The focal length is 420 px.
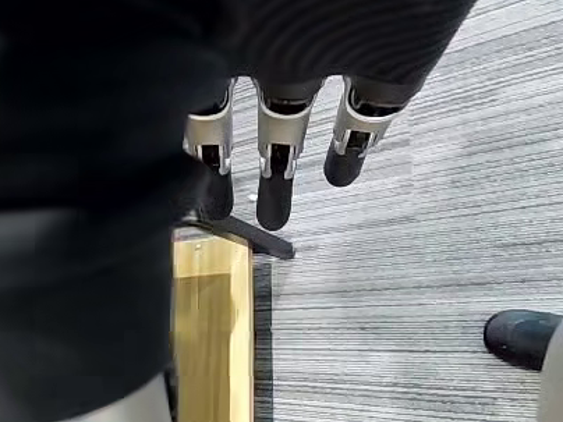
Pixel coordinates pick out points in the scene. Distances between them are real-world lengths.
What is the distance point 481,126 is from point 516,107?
0.044 meters

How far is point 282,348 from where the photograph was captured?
24.91 inches

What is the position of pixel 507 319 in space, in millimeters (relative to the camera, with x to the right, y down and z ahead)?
(261, 127, 505)

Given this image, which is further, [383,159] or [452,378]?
[383,159]

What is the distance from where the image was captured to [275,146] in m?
0.146

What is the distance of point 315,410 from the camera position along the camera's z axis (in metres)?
0.588

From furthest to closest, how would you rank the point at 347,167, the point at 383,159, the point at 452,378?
the point at 383,159
the point at 452,378
the point at 347,167

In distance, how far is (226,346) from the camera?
1.843 feet

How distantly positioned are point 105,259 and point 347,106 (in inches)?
4.17

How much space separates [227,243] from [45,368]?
1.816 feet

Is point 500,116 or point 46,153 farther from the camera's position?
point 500,116

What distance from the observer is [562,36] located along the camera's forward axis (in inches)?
22.65

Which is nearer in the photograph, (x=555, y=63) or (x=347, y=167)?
(x=347, y=167)

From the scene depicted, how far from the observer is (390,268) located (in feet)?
1.937

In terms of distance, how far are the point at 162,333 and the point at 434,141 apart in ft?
1.989

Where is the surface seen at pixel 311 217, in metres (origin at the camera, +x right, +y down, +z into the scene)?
(0.045, 0.012, 0.662)

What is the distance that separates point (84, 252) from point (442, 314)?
0.567m

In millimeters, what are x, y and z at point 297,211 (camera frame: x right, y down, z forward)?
(24, 1, 677)

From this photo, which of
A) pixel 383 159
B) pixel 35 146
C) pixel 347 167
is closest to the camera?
pixel 35 146

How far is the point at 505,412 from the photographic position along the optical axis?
49.5 cm

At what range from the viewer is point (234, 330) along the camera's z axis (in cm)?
56.3

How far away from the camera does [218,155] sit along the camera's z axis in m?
0.141

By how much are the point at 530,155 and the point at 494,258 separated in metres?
0.136
